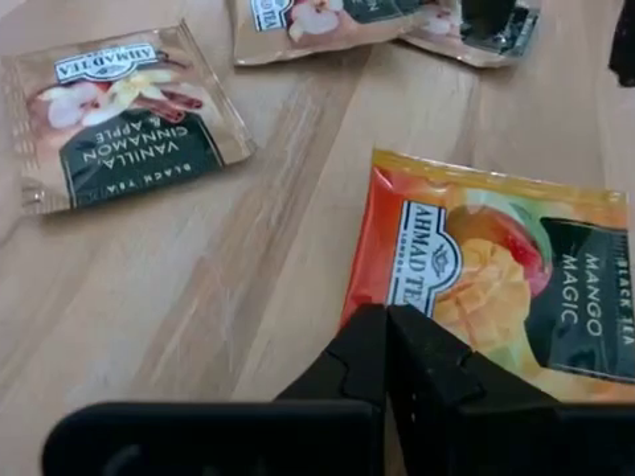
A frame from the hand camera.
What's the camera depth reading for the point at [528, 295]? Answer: 108 millimeters
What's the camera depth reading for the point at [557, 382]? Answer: 99 millimeters
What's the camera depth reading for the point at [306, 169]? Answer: 136 millimeters
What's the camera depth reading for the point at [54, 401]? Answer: 95 millimeters
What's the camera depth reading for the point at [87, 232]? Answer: 119 millimeters
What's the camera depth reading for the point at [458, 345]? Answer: 77 millimeters
